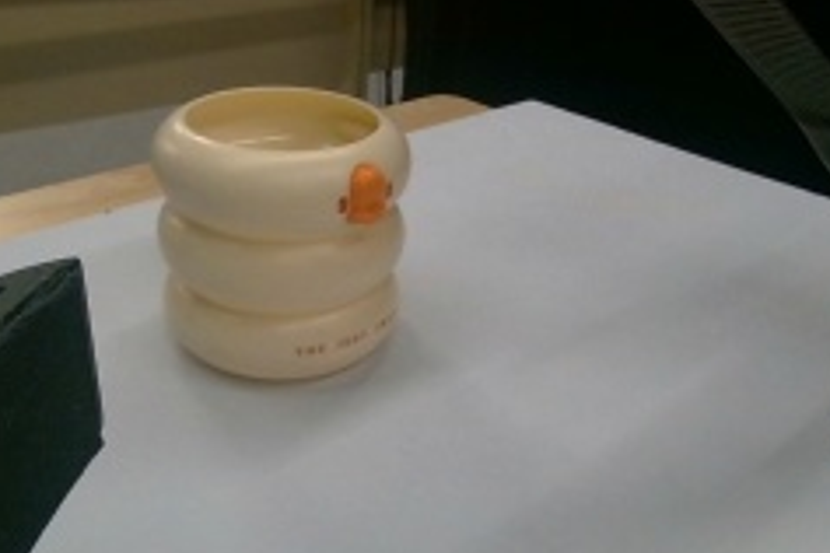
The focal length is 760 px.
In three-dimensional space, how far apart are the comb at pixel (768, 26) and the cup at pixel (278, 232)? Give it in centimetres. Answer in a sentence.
In the real scene, the comb at pixel (768, 26) and the cup at pixel (278, 232) are separated by 17.9 cm, point to point.
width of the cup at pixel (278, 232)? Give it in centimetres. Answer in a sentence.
The estimated width of the cup at pixel (278, 232) is 9.8 cm.
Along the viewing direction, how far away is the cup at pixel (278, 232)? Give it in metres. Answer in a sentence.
The range from the camera to the cup at pixel (278, 232) is 0.275 m.
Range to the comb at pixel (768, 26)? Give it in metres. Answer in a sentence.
Relative to the camera, the comb at pixel (768, 26) sits at a depth of 0.247 m.
